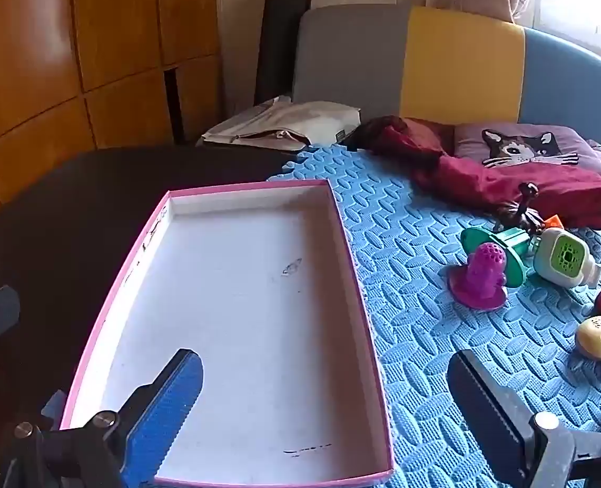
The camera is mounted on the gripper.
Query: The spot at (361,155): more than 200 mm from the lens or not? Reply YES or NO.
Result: YES
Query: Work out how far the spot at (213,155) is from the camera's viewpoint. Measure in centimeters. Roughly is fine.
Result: 59 cm
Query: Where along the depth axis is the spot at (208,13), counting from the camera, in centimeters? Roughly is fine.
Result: 116 cm
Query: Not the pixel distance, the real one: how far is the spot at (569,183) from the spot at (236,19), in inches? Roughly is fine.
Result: 58 in
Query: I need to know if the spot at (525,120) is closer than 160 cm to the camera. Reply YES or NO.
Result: YES
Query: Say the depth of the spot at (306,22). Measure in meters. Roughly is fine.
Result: 0.95 m
